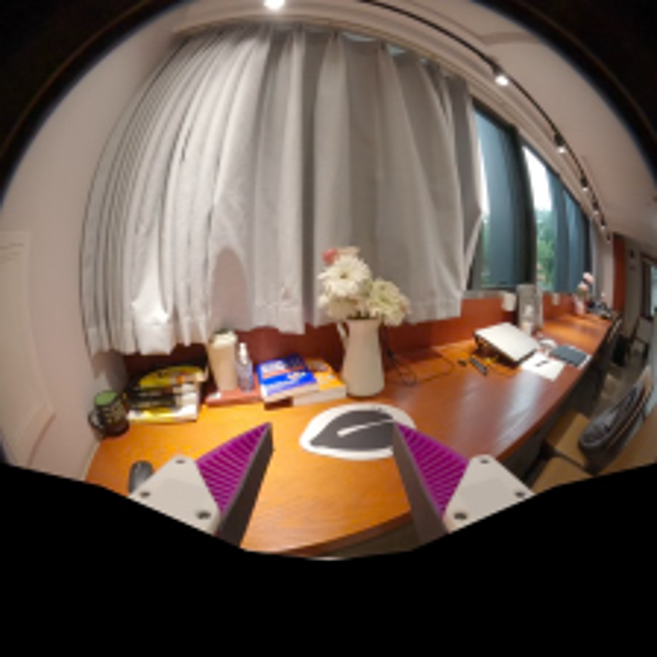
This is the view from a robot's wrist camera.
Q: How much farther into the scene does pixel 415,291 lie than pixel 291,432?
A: Pixel 415,291 is farther from the camera than pixel 291,432 by 24.3 centimetres.
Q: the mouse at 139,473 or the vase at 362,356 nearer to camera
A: Comparing the mouse at 139,473 and the vase at 362,356, the smaller distance from the camera belongs to the mouse.
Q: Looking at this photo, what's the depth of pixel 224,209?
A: The photo places pixel 224,209 at a depth of 53.3 centimetres.
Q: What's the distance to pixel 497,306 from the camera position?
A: Pixel 497,306 lies at roughly 115.2 centimetres from the camera.
